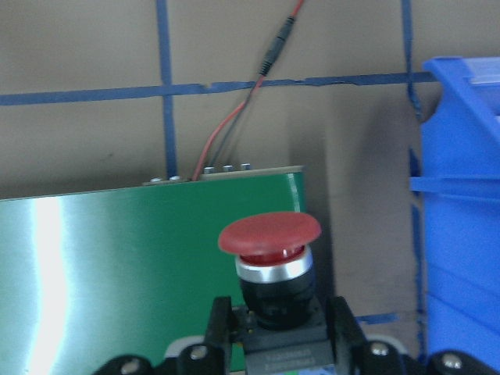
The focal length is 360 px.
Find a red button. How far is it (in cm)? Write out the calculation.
Pixel: (266, 238)
Edges: (220, 246), (320, 230)
Span in the image = sqrt((320 - 220)^2 + (246 - 230)^2) = 101 px
True span ≈ 4.2 cm
Depth = focal length * true span / span in the image = 360 * 4.2 / 101 = 15.0 cm
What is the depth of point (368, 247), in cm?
36.2
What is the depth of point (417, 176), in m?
0.362
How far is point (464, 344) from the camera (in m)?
0.301
